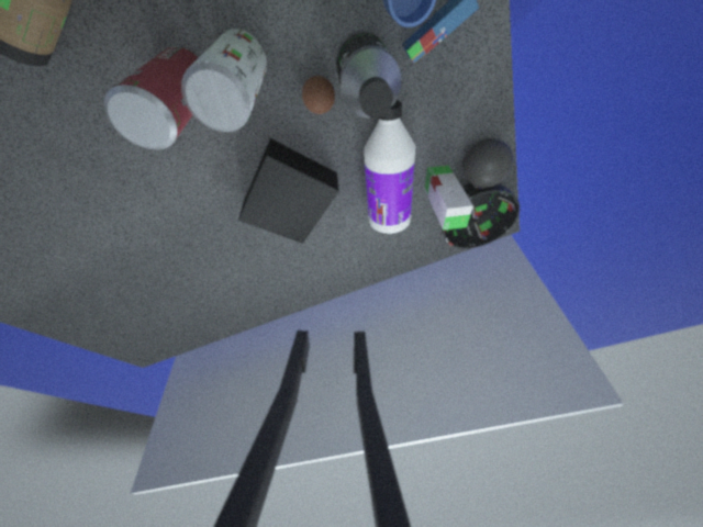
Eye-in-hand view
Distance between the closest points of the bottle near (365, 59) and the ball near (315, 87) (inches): 0.4
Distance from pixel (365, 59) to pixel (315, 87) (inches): 3.4
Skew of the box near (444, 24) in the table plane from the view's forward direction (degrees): 56
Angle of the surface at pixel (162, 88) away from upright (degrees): 0
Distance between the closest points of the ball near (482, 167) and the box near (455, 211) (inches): 0.5
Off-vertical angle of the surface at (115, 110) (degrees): 90
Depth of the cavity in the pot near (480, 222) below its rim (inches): 1.9
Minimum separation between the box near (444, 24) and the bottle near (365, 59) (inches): 0.7
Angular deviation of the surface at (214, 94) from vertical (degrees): 90
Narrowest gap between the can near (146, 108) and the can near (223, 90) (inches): 0.6
